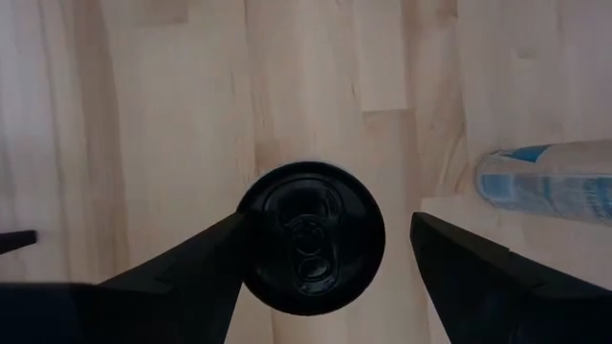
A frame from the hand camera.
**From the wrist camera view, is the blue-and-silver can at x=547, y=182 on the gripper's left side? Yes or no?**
No.

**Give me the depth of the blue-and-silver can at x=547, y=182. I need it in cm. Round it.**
It's 20 cm away.

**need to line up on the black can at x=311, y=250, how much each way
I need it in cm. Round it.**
1 cm left and 1 cm down, roughly.

